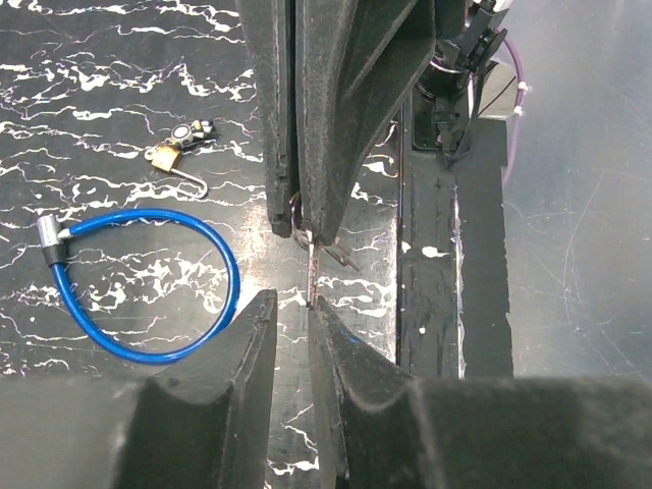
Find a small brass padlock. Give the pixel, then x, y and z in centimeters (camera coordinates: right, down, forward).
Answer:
(167, 156), at (-19.6, -10.9, 53.2)

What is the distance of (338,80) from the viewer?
111 mm

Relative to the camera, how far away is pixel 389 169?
0.55 m

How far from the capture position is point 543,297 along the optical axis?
0.50 meters

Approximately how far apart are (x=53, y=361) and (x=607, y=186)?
673 mm

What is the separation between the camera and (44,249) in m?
0.48

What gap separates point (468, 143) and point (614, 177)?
17.8 cm

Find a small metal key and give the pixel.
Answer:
[312,267]

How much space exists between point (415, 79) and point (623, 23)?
65.3 centimetres

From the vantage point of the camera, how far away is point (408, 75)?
14.2 cm

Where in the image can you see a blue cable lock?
[148,289]

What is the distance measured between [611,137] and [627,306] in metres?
0.21

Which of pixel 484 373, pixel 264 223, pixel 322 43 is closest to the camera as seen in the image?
pixel 322 43

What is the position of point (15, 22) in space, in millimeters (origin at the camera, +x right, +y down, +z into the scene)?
(-450, -322, 606)

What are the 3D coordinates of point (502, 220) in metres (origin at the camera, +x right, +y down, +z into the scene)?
(0.205, -0.028, 0.528)

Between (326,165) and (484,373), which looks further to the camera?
(484,373)

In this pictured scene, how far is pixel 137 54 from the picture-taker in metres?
0.59

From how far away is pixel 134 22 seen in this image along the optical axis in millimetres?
609

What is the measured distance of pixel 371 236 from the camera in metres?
0.52

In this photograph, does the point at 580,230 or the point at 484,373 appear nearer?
the point at 484,373
